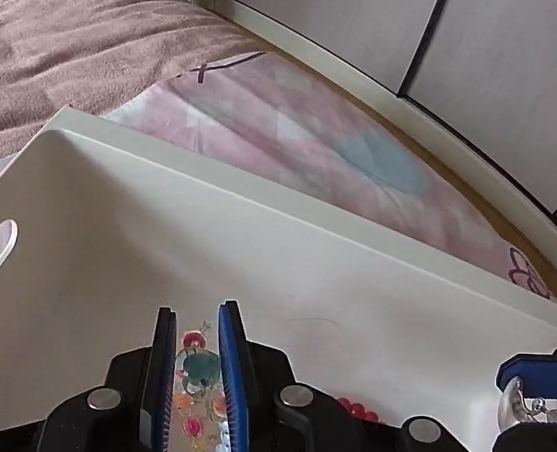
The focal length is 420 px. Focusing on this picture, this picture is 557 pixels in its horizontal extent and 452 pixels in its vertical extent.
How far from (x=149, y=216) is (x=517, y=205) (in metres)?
1.530

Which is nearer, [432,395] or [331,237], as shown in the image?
[331,237]

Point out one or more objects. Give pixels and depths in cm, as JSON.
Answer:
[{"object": "white tray", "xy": [117, 234], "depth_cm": 21.2}]

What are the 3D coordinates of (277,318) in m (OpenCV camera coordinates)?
(0.000, 0.051, 0.231)

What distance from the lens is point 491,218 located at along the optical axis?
1.410 meters

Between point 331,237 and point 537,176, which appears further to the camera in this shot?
point 537,176

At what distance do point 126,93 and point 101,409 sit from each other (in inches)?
11.85

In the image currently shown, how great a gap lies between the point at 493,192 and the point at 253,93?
1369 mm

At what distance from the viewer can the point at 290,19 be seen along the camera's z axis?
159.0 cm

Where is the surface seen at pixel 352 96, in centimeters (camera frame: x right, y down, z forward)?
(30.7, -50.0, 158.7)

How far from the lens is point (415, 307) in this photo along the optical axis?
185 mm

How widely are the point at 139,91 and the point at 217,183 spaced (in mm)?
204

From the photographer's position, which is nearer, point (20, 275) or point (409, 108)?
point (20, 275)

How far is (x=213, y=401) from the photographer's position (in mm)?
115

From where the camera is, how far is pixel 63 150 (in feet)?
0.548

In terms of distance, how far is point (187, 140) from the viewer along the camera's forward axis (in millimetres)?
294

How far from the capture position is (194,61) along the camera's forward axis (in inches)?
13.89

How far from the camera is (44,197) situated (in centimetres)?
17.2
